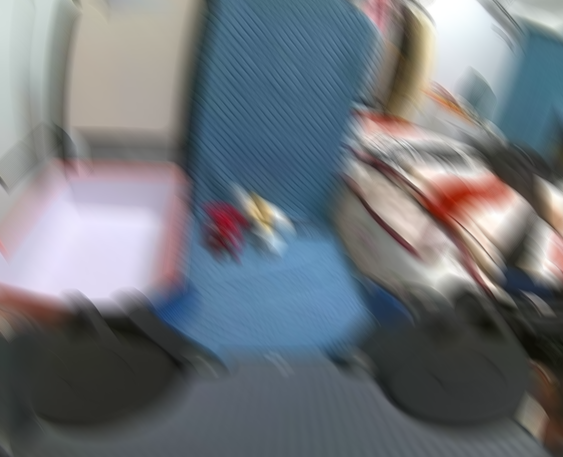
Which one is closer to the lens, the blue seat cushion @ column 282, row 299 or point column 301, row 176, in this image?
Weighing the blue seat cushion @ column 282, row 299 against point column 301, row 176 for camera distance, the nearer is the blue seat cushion @ column 282, row 299.
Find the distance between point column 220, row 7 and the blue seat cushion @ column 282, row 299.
Taking depth into account, point column 220, row 7 and the blue seat cushion @ column 282, row 299 are 54.7 cm apart.
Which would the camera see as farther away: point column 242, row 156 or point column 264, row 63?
Ranking point column 242, row 156 and point column 264, row 63 by depth, the farther comes out as point column 242, row 156.
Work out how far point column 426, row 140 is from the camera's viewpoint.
The estimated depth of point column 426, row 140 from the camera is 84.8 cm.
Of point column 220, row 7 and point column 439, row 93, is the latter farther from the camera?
Yes.
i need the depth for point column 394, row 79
Seen from the camera, point column 394, row 79 lies at a depth of 140.1 cm.
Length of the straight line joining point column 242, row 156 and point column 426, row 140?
The distance of point column 242, row 156 from point column 426, row 140 is about 70.8 cm.
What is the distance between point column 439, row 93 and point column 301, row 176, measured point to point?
As the crow flies, point column 439, row 93 to point column 301, row 176 is 235.3 cm.
